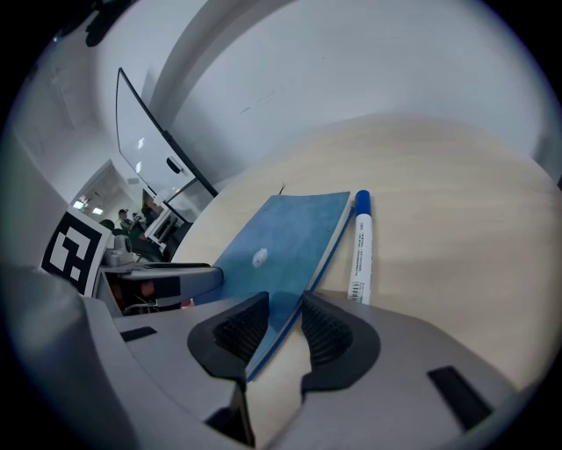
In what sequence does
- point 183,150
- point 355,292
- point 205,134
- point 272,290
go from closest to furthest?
1. point 355,292
2. point 272,290
3. point 205,134
4. point 183,150

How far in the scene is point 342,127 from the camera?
0.413 m

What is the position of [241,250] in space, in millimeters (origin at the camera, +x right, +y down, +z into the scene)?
(-54, 32, 168)

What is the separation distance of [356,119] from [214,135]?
3.028 ft

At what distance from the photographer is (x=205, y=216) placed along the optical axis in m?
0.412

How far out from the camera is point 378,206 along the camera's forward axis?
0.134 meters

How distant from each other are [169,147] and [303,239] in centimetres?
95.3

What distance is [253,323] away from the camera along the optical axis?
84 mm

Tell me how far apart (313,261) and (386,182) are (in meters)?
0.151

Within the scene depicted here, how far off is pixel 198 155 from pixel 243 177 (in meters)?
0.937

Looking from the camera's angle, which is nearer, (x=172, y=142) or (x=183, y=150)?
(x=172, y=142)

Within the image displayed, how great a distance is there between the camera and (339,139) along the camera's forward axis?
332 mm

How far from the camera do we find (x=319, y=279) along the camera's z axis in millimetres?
117

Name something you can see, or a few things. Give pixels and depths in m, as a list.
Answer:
- blue cap (363, 203): 0.130 m

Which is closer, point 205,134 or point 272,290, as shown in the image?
point 272,290

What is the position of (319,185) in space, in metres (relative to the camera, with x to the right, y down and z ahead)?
(0.063, -0.069, 0.217)

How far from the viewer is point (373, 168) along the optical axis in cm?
18.1

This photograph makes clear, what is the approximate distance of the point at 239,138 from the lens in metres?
0.775
